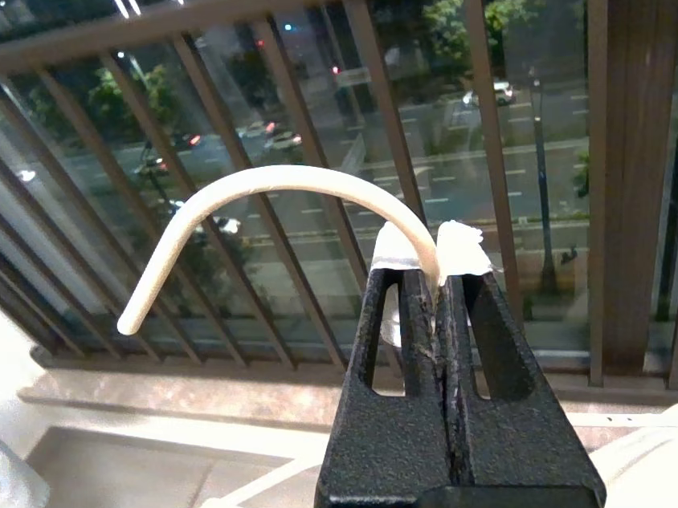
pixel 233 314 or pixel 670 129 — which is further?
pixel 233 314

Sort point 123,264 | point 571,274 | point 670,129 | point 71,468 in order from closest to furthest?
point 670,129 < point 571,274 < point 123,264 < point 71,468

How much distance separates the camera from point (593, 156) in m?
0.605

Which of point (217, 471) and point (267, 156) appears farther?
point (217, 471)

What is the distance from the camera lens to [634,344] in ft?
2.702

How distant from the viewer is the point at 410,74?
63.3 centimetres

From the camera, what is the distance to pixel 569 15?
1.732 feet

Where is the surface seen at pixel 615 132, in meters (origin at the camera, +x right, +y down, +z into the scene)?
(0.324, -0.143, 0.582)

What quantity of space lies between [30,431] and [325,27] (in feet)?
5.302

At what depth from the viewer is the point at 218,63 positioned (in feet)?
2.330

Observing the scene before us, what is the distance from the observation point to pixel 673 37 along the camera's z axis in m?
0.503

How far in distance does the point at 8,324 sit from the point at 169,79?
1.169 metres

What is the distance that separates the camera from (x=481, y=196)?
0.739 metres

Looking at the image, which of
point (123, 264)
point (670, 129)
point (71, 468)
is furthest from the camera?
point (71, 468)

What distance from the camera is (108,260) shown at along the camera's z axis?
4.117 feet

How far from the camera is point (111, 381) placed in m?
1.533

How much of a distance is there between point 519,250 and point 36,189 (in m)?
0.951

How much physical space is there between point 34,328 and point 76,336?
0.447 ft

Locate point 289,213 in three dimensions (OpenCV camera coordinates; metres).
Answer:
(-0.085, -0.073, 0.939)

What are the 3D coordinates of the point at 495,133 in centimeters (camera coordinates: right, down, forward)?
(20.1, -15.5, 65.3)

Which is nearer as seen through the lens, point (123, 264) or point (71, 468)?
point (123, 264)

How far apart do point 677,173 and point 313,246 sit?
60.0 cm

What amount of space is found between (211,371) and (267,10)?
1000 mm
